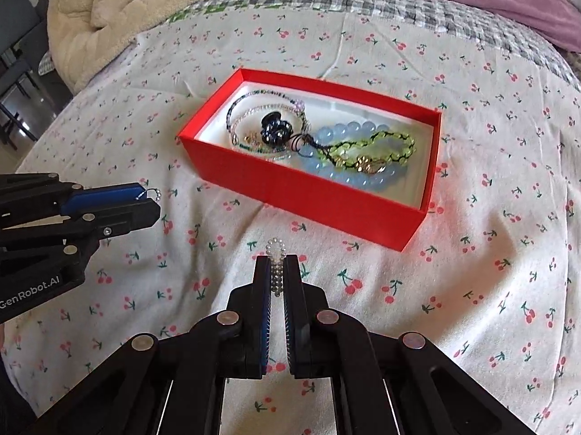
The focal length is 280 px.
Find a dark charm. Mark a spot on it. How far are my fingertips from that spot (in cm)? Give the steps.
Where the fingertips would meet: pixel (280, 269), depth: about 12.9 cm
Dark charm: pixel (277, 131), depth: about 19.6 cm
Ahead = object depth - fingertip depth = 19.6 - 12.9 = 6.7 cm
Right of the fingertips: about -0.1 cm
Down from the fingertips: about -8.1 cm
Total distance = sqrt(ahead^2 + right^2 + down^2) = sqrt(6.7^2 + (-0.1)^2 + (-8.1)^2) = 10.5 cm
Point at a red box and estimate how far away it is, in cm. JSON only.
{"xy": [377, 218], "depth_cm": 16.1}
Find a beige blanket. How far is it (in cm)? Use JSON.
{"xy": [100, 2], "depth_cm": 47.7}
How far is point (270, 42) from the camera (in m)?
0.342
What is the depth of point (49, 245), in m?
0.095
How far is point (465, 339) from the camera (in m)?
0.125
